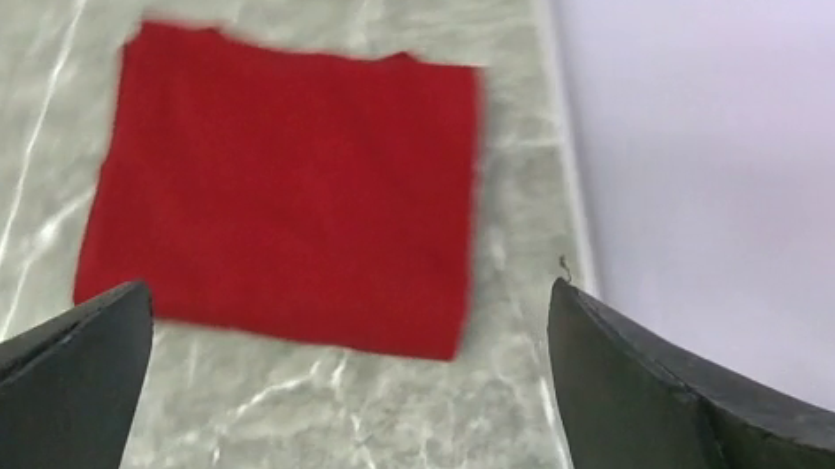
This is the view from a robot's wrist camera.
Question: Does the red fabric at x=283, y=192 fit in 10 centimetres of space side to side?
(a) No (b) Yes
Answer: (a) No

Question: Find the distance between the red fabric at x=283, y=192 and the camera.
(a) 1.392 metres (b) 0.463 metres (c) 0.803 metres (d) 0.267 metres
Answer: (b) 0.463 metres

